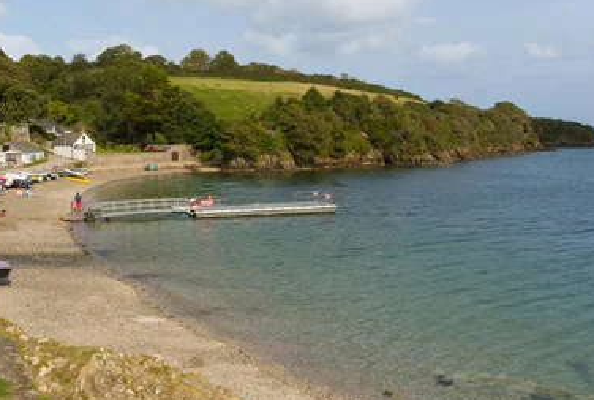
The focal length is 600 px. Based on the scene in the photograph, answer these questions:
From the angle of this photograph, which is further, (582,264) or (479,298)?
(582,264)

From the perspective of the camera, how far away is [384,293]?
97.0ft

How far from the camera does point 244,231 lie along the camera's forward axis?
46429 millimetres

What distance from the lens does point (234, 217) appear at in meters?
53.0

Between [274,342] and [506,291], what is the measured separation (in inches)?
534

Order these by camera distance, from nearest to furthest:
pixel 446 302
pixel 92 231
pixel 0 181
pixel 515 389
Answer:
1. pixel 515 389
2. pixel 446 302
3. pixel 92 231
4. pixel 0 181

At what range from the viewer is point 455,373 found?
67.7ft

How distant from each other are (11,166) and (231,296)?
2280 inches

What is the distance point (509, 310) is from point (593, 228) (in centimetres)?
2765

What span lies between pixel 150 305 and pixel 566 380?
1599cm

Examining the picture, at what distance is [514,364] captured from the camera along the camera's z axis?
2169 centimetres

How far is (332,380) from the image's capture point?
19627 millimetres

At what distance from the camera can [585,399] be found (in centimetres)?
1952

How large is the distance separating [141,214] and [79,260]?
711 inches

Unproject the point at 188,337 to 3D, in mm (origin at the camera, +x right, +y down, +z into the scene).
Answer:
(-4080, 5134, 22419)

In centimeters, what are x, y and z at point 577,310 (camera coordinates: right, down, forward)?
(1215, 478, 2821)

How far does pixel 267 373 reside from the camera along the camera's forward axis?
64.8 feet

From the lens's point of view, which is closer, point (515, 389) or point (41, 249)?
point (515, 389)

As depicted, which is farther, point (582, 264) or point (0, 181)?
point (0, 181)

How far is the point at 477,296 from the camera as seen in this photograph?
29.6m

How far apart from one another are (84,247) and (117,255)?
9.35 feet

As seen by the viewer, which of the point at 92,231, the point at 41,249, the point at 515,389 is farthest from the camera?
the point at 92,231

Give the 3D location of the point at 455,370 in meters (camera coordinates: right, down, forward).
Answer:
(5.15, 5.59, 20.91)
